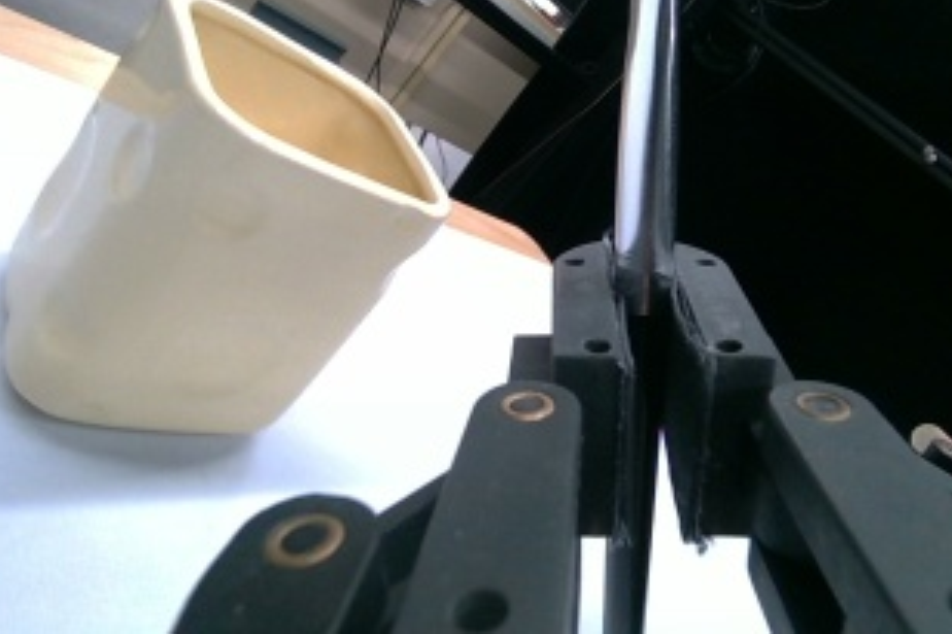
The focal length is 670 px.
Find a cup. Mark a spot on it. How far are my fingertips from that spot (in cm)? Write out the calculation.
Where the fingertips would meet: pixel (624, 306), depth ≈ 11.4 cm
Cup: pixel (239, 205), depth ≈ 16.3 cm
Ahead = object depth − fingertip depth = 16.3 − 11.4 = 4.9 cm
Right of the fingertips ≈ -9.0 cm
Down from the fingertips ≈ -2.1 cm
Total distance = √(ahead² + right² + down²) = √(4.9² + (-9.0)² + (-2.1)²) = 10.5 cm
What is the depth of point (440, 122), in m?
1.729
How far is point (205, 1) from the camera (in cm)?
19.6
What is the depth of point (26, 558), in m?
0.159
